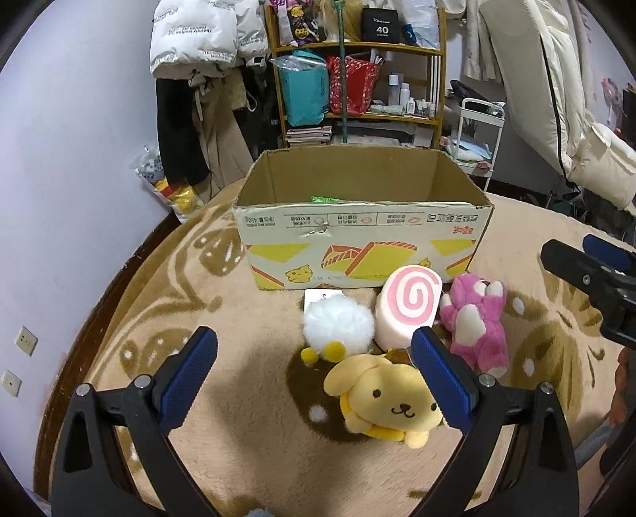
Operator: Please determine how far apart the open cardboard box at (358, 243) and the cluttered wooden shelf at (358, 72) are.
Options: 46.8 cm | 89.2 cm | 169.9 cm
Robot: 89.2 cm
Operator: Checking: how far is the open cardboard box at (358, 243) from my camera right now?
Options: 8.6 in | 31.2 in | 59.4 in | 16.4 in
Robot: 8.6 in
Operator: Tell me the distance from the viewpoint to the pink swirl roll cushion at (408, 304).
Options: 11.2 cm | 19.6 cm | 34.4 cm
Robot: 19.6 cm
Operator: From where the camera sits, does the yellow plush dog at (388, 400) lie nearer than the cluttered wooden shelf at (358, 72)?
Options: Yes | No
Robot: Yes
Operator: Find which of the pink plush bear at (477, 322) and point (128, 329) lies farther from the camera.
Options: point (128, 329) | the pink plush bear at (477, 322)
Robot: point (128, 329)
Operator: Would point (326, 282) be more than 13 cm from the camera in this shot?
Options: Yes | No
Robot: Yes
